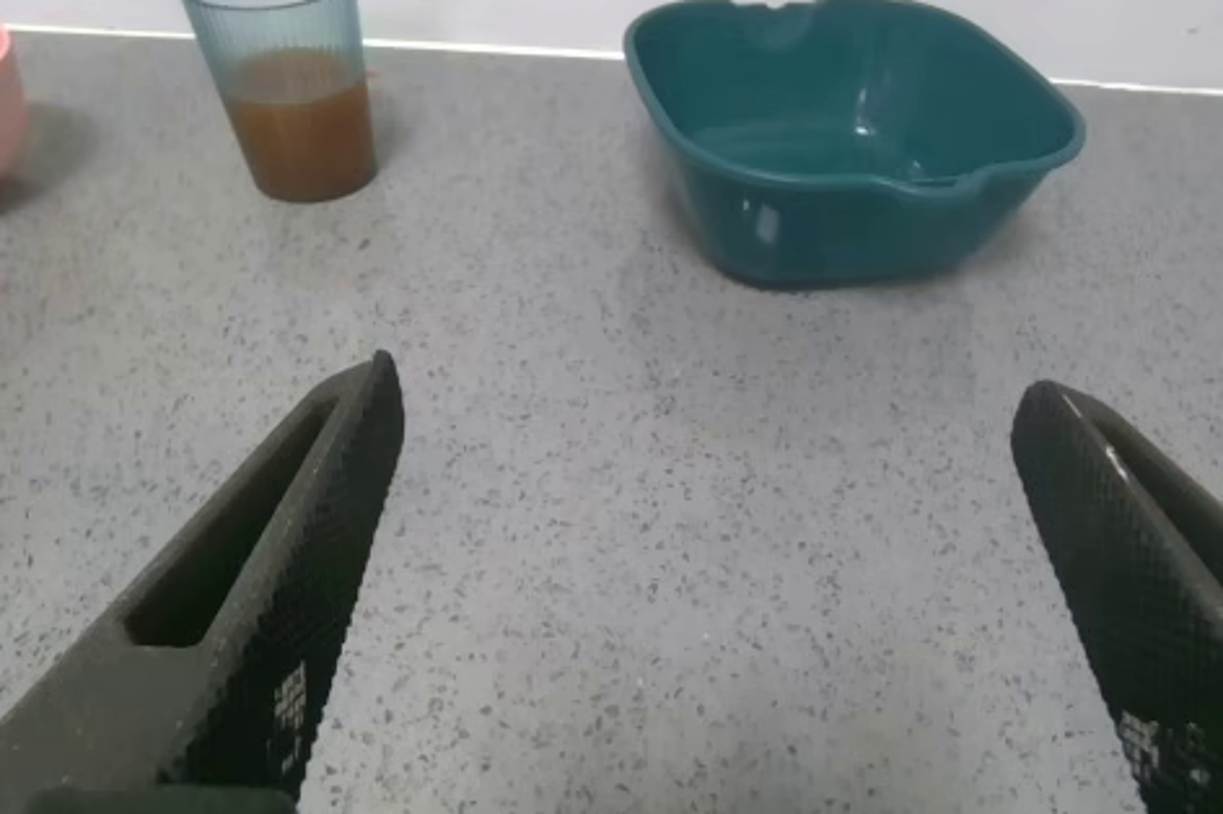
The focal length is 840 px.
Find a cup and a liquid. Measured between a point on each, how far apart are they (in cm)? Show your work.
Cup: pixel (283, 37), depth ≈ 40.7 cm
Liquid: pixel (299, 104), depth ≈ 43.2 cm
Gap in the image plane ≈ 2.3 cm
Depth gap = 43.2 - 40.7 = 2.5 cm
Distance = √(gap in the image plane² + depth gap²) = √(2.3² + 2.5²) = 3.4 cm
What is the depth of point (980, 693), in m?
0.28
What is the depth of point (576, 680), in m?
0.28
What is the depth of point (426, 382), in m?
0.38
